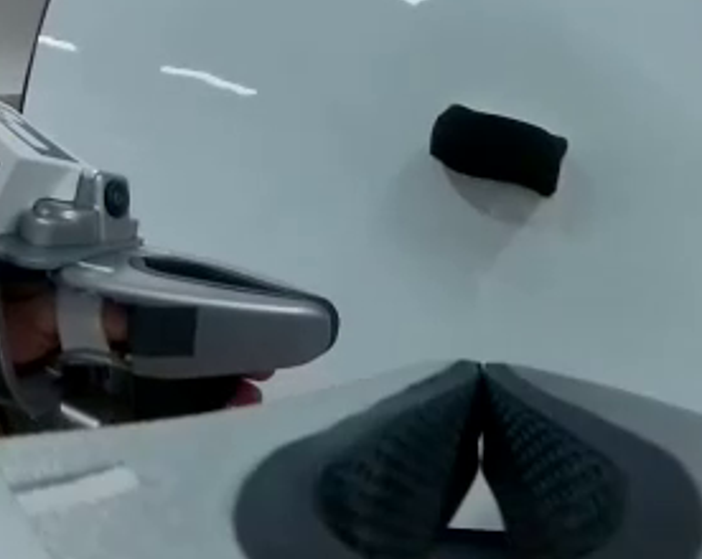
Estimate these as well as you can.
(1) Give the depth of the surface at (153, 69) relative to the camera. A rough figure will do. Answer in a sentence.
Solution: Measured from the camera, the surface at (153, 69) is 50 cm away.
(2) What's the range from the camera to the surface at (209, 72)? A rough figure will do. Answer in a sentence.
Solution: The z-distance from the camera to the surface at (209, 72) is 45 cm.
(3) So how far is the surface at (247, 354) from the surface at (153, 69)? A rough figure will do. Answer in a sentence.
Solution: A straight line from the surface at (247, 354) to the surface at (153, 69) would be 52 cm long.
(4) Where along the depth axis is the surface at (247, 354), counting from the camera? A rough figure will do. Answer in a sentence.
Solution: The distance between the camera and the surface at (247, 354) comes out to 16 cm.
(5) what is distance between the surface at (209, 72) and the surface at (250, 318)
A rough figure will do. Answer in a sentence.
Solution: The distance of the surface at (209, 72) from the surface at (250, 318) is about 43 cm.
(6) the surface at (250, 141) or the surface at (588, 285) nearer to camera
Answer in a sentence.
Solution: Looking at the surface at (250, 141) and the surface at (588, 285), what sits nearer the lens is the surface at (588, 285).
